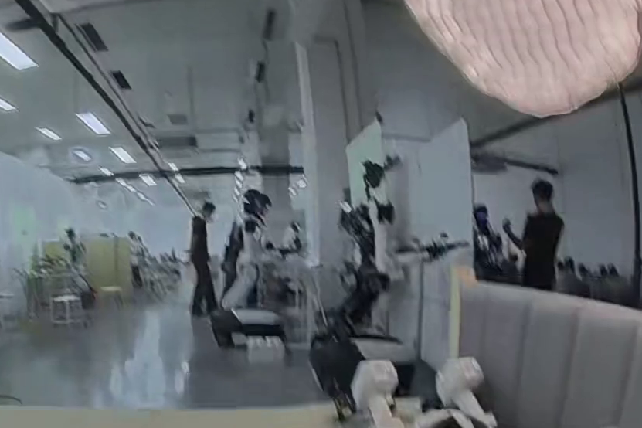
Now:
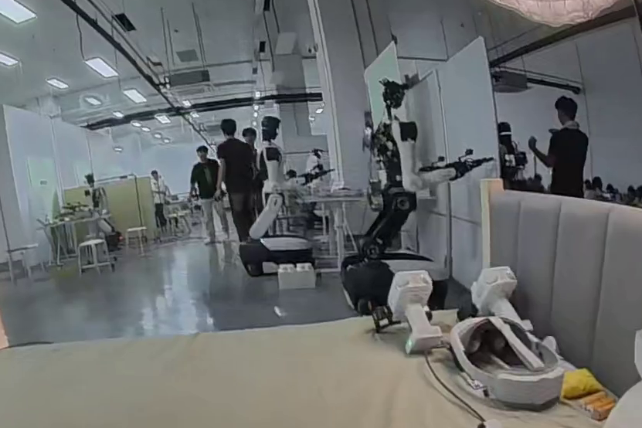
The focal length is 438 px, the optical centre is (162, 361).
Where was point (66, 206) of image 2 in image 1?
[44, 258]
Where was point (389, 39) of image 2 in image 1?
[374, 118]
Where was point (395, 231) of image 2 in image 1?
[366, 309]
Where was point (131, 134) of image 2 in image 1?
[116, 192]
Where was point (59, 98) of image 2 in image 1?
[49, 149]
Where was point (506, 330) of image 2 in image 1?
[468, 427]
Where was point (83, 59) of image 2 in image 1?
[76, 113]
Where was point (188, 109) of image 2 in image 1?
[174, 172]
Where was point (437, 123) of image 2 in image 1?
[414, 204]
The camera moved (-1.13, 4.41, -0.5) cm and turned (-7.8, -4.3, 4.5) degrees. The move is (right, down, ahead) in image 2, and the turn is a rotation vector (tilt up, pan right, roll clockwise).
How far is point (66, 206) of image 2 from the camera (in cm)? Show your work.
In image 1: (44, 258)
Lens distortion: too large to triangulate
Depth by eye ≈ 739.4 cm
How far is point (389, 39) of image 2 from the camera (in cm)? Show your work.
In image 1: (374, 118)
Lens distortion: too large to triangulate
Depth by eye ≈ 449.3 cm
